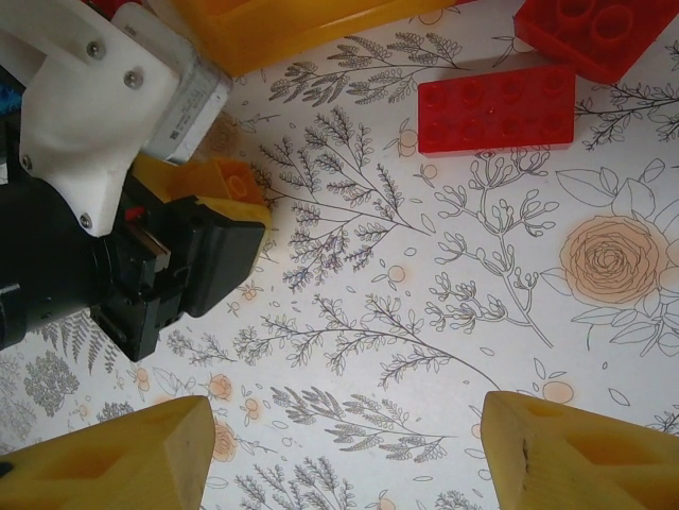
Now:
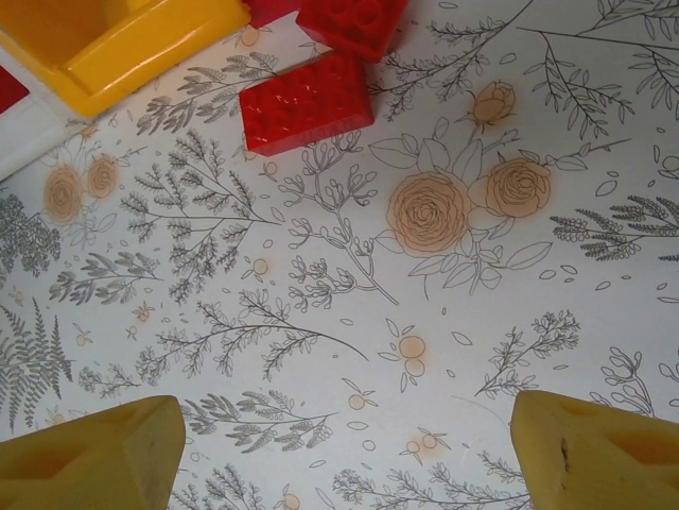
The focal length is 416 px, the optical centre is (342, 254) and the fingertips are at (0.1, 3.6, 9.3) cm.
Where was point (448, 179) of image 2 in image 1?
[646, 229]
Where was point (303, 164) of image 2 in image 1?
[471, 175]
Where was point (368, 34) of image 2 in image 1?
[605, 49]
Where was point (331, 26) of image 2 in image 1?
[558, 29]
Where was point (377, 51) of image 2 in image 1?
[613, 73]
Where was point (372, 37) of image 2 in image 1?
[610, 54]
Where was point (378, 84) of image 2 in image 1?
[584, 104]
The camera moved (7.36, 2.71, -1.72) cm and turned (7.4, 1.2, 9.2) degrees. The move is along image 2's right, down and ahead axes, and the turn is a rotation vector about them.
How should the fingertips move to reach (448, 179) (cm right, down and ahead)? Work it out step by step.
Same point in image 1: (646, 229)
Lens distortion: small
Corrected for the turn = (646, 229) rotated by (-7.4, -1.2, -9.2) degrees = (627, 236)
Parallax in x = 627 - 448 = 179 px
Pixels from centre = 627 - 342 = 285 px
Depth = (focal length × move right - pixels from centre × move ahead) / parallax = (416 × 7.36 - 285 × (-1.72)) / 179 = (3061.76 - (-490.2)) / 179 = 3551.96 / 179 = 19.8 cm
Right of the camera = (x - centre x) × depth / focal length = (448 - 342) × 19.8 / 416 = 5.0 cm
Down from the camera = (y - centre y) × depth / focal length = (179 - 254) × 19.8 / 416 = -3.6 cm
From the fingertips = (right, down, depth) - fingertips = (5.0, -3.6, 19.8) - (0.1, 3.6, 9.3) = (4.9, -7.2, 10.5) cm
Would the fingertips close on that exact spot? no
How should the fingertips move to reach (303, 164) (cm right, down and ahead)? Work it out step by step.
Same point in image 1: (471, 175)
Lens distortion: small
Corrected for the turn = (471, 175) rotated by (-7.4, -1.2, -9.2) degrees = (450, 211)
Parallax in x = 450 - 303 = 147 px
Pixels from centre = 450 - 342 = 108 px
Depth = (focal length × move right - pixels from centre × move ahead) / parallax = (416 × 7.36 - 108 × (-1.72)) / 147 = (3061.76 - (-185.76)) / 147 = 3247.52 / 147 = 22.1 cm
Right of the camera = (x - centre x) × depth / focal length = (303 - 342) × 22.1 / 416 = -2.1 cm
Down from the camera = (y - centre y) × depth / focal length = (164 - 254) × 22.1 / 416 = -4.8 cm
From the fingertips = (right, down, depth) - fingertips = (-2.1, -4.8, 22.1) - (0.1, 3.6, 9.3) = (-2.2, -8.4, 12.8) cm
Would the fingertips close on that exact spot? no
